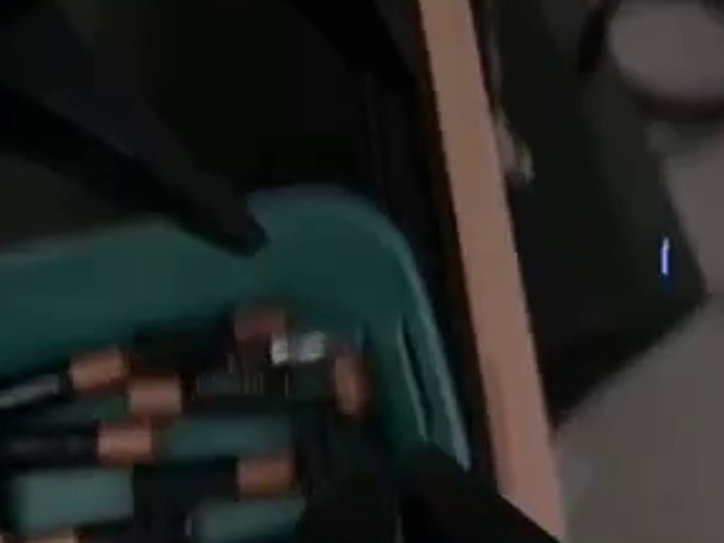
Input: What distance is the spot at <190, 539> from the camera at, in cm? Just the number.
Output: 24.0
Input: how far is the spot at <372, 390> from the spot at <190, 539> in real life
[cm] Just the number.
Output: 7.2
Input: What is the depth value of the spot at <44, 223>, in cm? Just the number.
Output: 28.7
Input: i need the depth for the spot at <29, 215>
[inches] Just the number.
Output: 11.3
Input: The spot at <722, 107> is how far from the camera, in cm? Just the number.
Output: 126.5
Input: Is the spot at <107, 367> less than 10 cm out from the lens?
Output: No.
